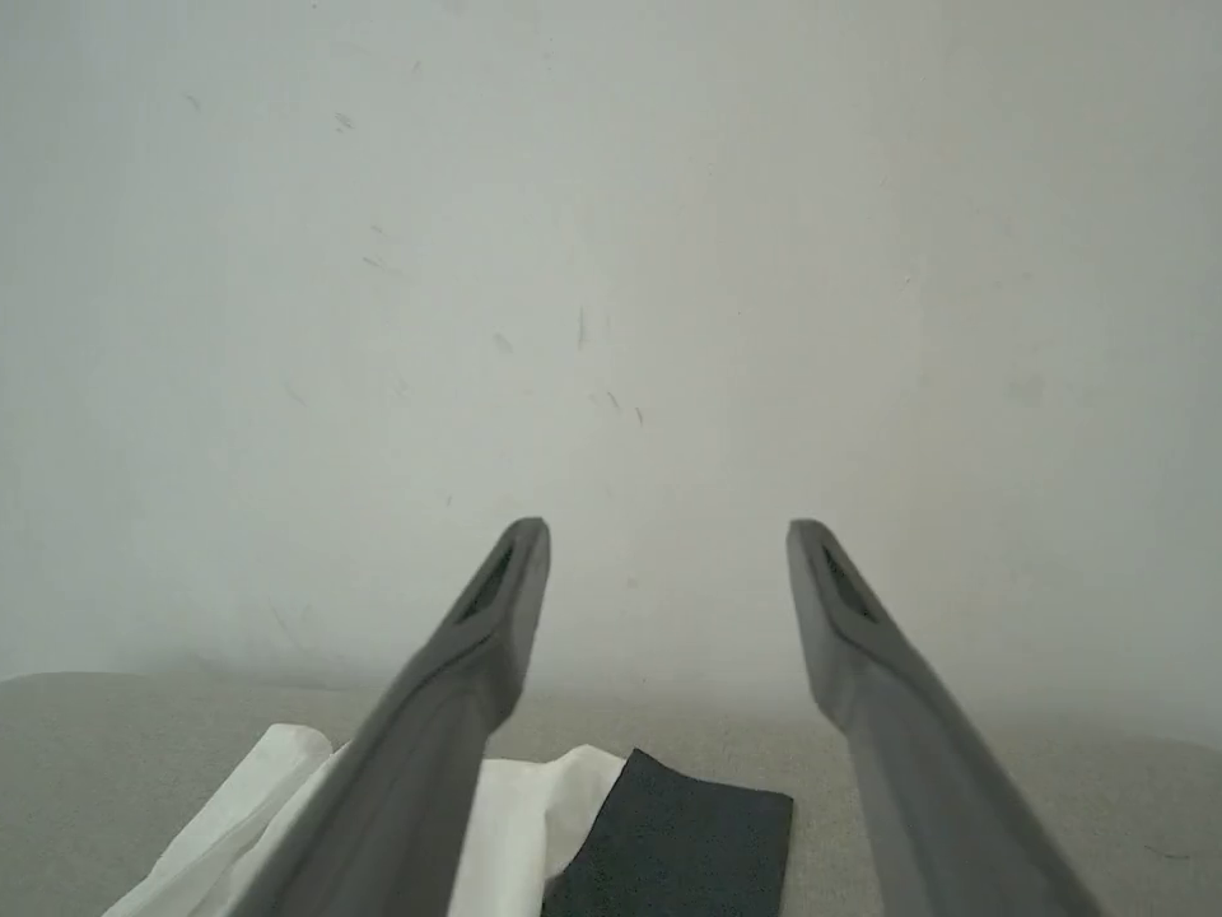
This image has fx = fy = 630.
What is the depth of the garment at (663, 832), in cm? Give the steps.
Actual span ≈ 10.9 cm
Edges: (588, 832), (791, 832)
Span in the image = 791 - 588 = 203 px
Depth = focal length × actual span / span in the image = 630 × 10.9 / 203 = 33.8 cm
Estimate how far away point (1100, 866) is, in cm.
31.4
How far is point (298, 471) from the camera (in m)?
0.546
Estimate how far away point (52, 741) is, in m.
0.461
